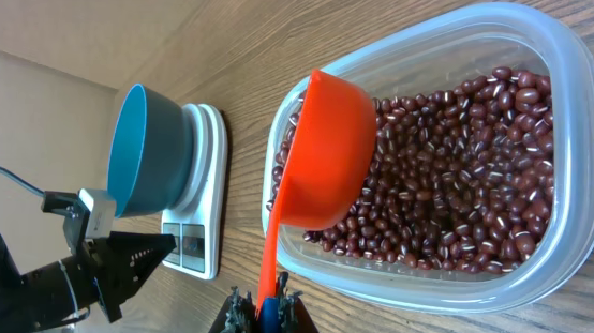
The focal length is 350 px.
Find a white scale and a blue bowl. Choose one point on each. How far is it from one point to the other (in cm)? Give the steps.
White scale: pixel (190, 221), depth ≈ 43.2 cm
Blue bowl: pixel (150, 161), depth ≈ 36.3 cm
Gap across the image ≈ 7.4 cm
Depth gap = 43.2 - 36.3 = 6.9 cm
Distance = √(gap across the image² + depth gap²) = √(7.4² + 6.9²) = 10.1 cm
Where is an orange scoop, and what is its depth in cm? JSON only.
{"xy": [333, 144], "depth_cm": 12.9}
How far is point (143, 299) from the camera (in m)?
0.591
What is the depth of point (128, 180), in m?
0.488
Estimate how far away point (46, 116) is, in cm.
100.3
